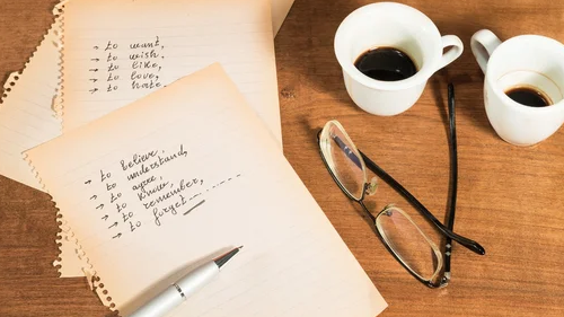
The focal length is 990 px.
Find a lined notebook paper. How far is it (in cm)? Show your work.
Pixel: (165, 50)
Opposite edges: (63, 56), (273, 41)
Span in pixels = sqrt((273 - 63)^2 + (56 - 41)^2) = 211 px
True span ≈ 15.1 cm
Depth = focal length * true span / span in pixels = 990 * 15.1 / 211 = 70.8 cm
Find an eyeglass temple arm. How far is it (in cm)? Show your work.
Pixel: (452, 184)
Opposite edges: (446, 283), (452, 85)
Span in pixels = sqrt((452 - 446)^2 + (283 - 85)^2) = 198 px
True span ≈ 13.5 cm
Depth = focal length * true span / span in pixels = 990 * 13.5 / 198 = 67.5 cm
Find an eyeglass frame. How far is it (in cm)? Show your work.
Pixel: (416, 203)
Opposite edges: (344, 129), (450, 278)
Span in pixels = sqrt((450 - 344)^2 + (278 - 129)^2) = 183 px
True span ≈ 11.8 cm
Depth = focal length * true span / span in pixels = 990 * 11.8 / 183 = 63.8 cm
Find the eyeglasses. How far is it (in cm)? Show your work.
Pixel: (394, 216)
Opposite edges: (326, 123), (450, 276)
Span in pixels = sqrt((450 - 326)^2 + (276 - 123)^2) = 197 px
True span ≈ 12.9 cm
Depth = focal length * true span / span in pixels = 990 * 12.9 / 197 = 64.8 cm
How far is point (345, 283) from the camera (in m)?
0.639
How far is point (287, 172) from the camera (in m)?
0.667
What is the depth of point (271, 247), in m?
0.647
